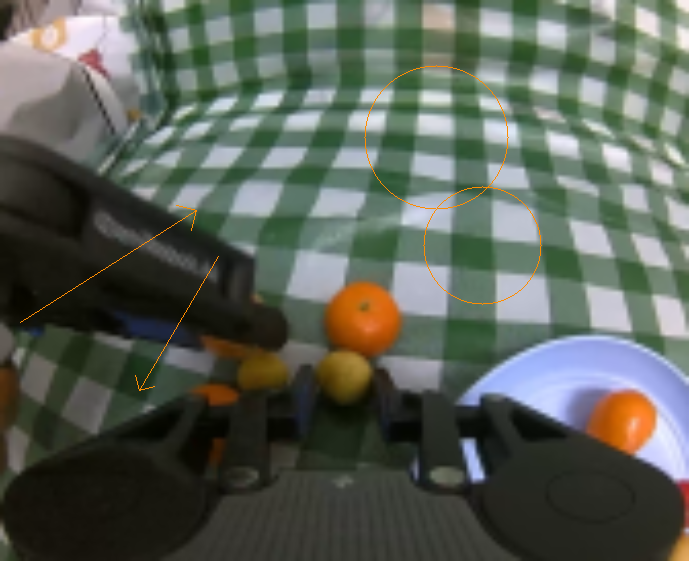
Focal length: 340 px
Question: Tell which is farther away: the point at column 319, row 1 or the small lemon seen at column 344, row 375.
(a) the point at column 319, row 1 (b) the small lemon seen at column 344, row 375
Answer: a

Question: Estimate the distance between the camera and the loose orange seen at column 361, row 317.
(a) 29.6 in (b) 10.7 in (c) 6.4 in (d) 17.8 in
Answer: c

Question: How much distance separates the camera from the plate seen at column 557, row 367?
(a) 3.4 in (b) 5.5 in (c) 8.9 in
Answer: b

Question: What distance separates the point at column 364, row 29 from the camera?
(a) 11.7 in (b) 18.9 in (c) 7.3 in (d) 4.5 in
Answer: a

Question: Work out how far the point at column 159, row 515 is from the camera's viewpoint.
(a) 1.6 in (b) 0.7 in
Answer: a

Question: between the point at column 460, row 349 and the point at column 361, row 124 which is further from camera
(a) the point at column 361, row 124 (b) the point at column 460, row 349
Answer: a

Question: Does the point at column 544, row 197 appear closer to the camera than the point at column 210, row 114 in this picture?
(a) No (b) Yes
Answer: b

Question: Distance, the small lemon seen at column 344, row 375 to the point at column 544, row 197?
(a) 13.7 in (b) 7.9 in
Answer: b

